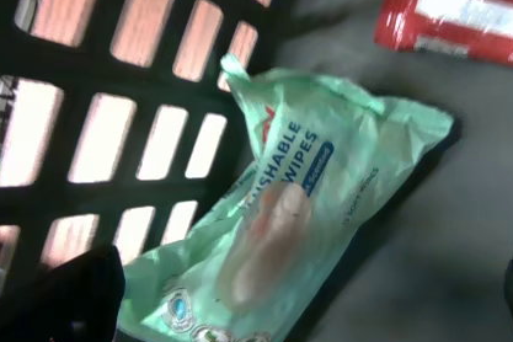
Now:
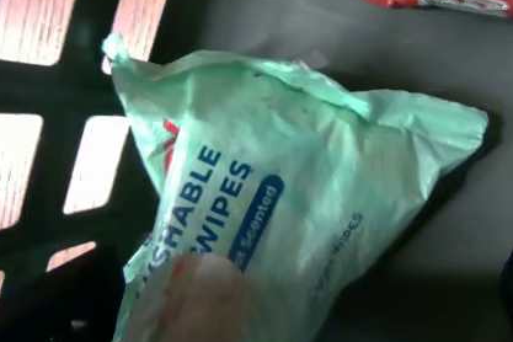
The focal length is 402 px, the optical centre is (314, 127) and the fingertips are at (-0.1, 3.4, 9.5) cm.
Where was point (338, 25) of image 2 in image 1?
[362, 60]
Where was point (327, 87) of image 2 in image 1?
[360, 95]
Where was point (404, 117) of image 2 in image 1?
[403, 116]
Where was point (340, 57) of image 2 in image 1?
[363, 79]
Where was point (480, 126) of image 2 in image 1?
[447, 123]
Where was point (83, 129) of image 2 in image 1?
[202, 121]
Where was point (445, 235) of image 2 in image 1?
[426, 197]
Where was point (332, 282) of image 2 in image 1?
[358, 211]
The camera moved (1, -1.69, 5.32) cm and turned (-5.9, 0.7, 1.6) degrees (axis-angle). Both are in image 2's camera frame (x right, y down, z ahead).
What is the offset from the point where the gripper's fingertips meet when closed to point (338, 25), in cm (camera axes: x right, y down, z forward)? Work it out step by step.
Match in image 1: (362, 60)
Lens distortion: small
With the camera's turn undone = (362, 60) rotated by (5.9, -0.7, -1.6) degrees = (356, 15)
Parallax in x = 356 − 338 = 18 px
Pixels from centre = 356 − 314 = 42 px
Depth = (focal length × move right − pixels from centre × move ahead) / parallax = (402 × 1 − 42 × 5.32) / 18 = (402 − 223.44) / 18 = 178.56 / 18 = 9.9 cm
Right of the camera = (x − centre x) × depth / focal length = (338 − 314) × 9.9 / 402 = 0.6 cm
Down from the camera = (y − centre y) × depth / focal length = (25 − 127) × 9.9 / 402 = -2.5 cm
From the fingertips = (right, down, depth) − fingertips = (0.6, -2.5, 9.9) − (-0.1, 3.4, 9.5) = (0.7, -5.9, 0.4) cm
Between the fingers? no
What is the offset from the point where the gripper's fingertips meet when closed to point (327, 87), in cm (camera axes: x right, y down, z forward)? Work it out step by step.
Match in image 1: (360, 95)
Lens distortion: small
With the camera's turn undone = (360, 95) rotated by (5.9, -0.7, -1.6) degrees = (354, 52)
Parallax in y = 52 − 87 = -35 px
Pixels from centre = 52 − 127 = -75 px
Depth = (focal length × move down − pixels from centre × move ahead) / parallax = (402 × (-1.69) − (-75) × 5.32) / (-35) = (-679.38 − (-399)) / (-35) = -280.38 / (-35) = 8.0 cm
Right of the camera = (x − centre x) × depth / focal length = (327 − 314) × 8.0 / 402 = 0.3 cm
Down from the camera = (y − centre y) × depth / focal length = (87 − 127) × 8.0 / 402 = -0.8 cm
From the fingertips = (right, down, depth) − fingertips = (0.3, -0.8, 8.0) − (-0.1, 3.4, 9.5) = (0.4, -4.2, -1.5) cm
Between the fingers? no
